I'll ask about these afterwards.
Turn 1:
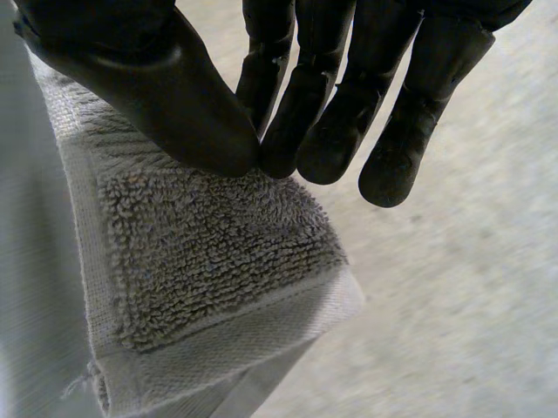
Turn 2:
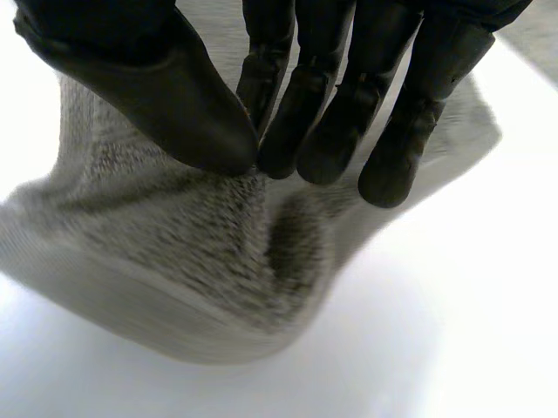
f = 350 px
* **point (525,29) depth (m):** 0.476
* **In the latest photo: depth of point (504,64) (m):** 0.448
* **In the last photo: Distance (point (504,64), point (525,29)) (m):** 0.082
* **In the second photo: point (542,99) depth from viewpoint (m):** 0.427
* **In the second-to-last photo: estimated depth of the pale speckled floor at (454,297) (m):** 0.521
